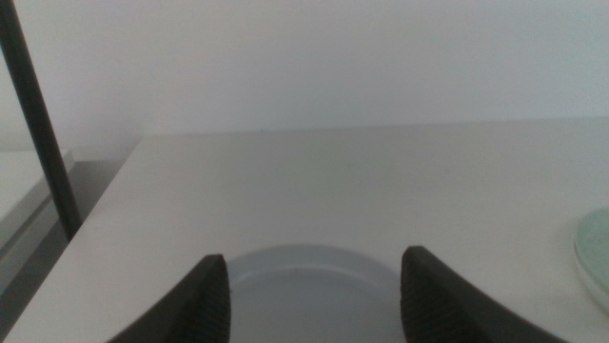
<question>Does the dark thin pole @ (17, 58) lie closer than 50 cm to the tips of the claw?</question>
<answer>Yes</answer>
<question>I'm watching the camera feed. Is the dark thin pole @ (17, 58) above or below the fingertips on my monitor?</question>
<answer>Above</answer>
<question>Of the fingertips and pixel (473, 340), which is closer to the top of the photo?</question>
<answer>The fingertips</answer>
